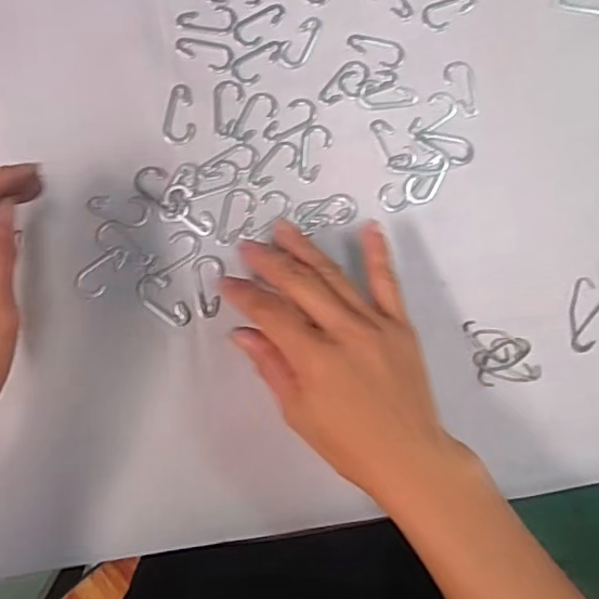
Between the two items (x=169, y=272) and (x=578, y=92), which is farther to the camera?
(x=578, y=92)

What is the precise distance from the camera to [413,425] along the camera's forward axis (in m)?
0.296

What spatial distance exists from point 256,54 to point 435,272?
6.88 inches

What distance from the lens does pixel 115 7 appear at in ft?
1.204

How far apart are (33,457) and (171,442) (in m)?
0.079

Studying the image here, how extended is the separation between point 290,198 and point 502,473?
201 mm

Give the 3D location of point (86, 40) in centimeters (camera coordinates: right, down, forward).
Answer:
(-13.2, -16.0, 36.2)

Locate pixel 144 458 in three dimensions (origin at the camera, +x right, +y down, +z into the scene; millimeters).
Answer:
(-89, 91, 345)

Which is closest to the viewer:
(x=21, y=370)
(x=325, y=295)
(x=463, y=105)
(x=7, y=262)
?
(x=7, y=262)

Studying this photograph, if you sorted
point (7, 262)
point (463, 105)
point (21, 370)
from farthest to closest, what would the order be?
point (463, 105), point (21, 370), point (7, 262)

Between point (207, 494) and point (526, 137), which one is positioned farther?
point (526, 137)

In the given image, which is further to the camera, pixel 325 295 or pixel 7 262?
pixel 325 295

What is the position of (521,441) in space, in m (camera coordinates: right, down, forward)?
(0.127, 0.082, 0.369)

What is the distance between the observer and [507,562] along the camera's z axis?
0.921 ft

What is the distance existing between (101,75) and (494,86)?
24.6cm

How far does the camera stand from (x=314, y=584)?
367mm

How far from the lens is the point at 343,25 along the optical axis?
0.385 metres

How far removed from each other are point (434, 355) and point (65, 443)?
8.71 inches

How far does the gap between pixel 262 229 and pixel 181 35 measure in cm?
13.2

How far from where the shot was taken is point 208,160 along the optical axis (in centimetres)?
36.6

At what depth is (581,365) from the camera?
0.384 metres

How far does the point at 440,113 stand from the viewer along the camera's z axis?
38.9 cm

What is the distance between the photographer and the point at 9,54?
35.4 centimetres
